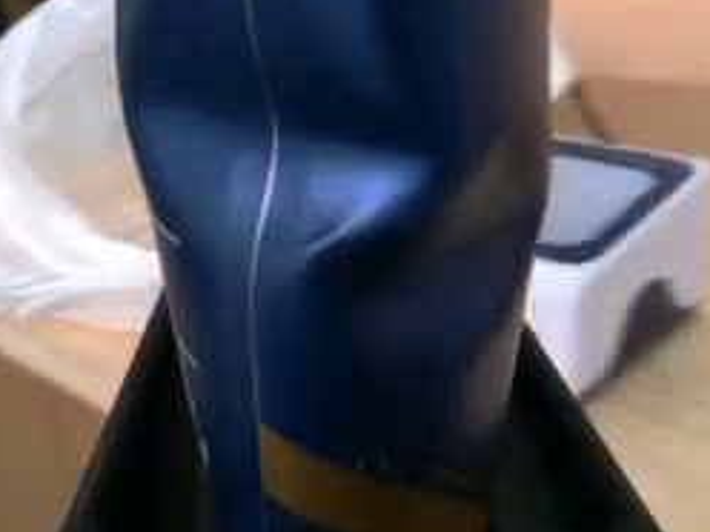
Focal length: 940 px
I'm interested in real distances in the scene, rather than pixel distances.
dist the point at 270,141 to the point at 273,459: 1 inch
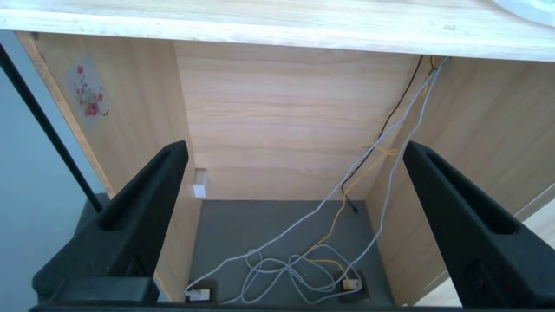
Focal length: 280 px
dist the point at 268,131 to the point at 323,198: 18 inches
